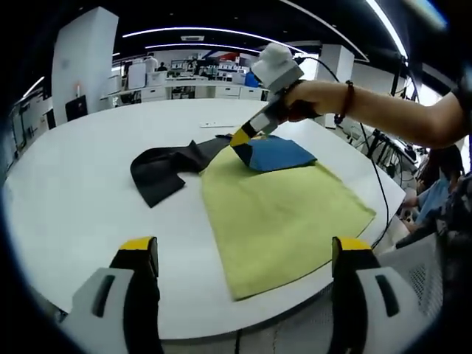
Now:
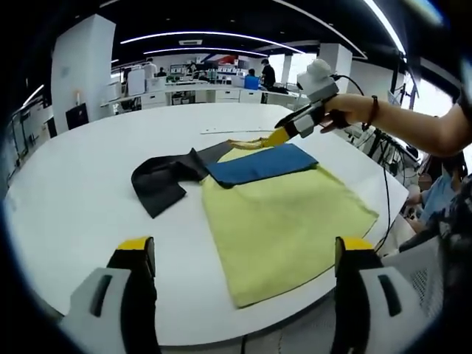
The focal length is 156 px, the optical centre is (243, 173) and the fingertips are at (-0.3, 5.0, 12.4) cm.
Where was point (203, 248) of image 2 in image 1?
[202, 239]
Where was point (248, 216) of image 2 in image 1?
[246, 208]
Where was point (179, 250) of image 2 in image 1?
[177, 240]
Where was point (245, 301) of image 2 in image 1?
[243, 293]
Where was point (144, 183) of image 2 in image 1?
[143, 173]
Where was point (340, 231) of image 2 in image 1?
[337, 227]
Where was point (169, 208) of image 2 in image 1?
[167, 198]
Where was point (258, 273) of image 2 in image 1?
[256, 265]
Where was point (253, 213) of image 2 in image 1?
[251, 206]
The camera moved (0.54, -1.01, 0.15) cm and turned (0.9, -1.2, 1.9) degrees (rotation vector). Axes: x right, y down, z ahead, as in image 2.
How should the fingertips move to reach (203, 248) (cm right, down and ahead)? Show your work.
Same point in image 1: (202, 239)
Lens distortion: too large to triangulate
Estimated depth ~ 21.2 cm
Right of the camera ~ -5.9 cm
Down from the camera ~ 11.5 cm
From the fingertips = (right, down, depth) - fingertips = (-5.9, 11.5, 21.2) - (-0.3, 5.0, 12.4) = (-5.6, 6.5, 8.8) cm
Would closing now pinch that exact spot? no
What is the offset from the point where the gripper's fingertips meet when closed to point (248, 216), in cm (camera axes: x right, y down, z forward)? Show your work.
Same point in image 1: (246, 208)
Lens distortion: small
With the camera's turn undone = (246, 208) rotated by (-0.9, 1.2, -1.9) degrees = (250, 210)
Parallax in y = 210 - 216 = -6 px, too small to triangulate
Estimated depth ~ 26.9 cm
Right of the camera ~ 0.9 cm
Down from the camera ~ 7.6 cm
From the fingertips = (right, down, depth) - fingertips = (0.9, 7.6, 26.9) - (-0.3, 5.0, 12.4) = (1.2, 2.6, 14.5) cm
Would closing now pinch that exact spot? no
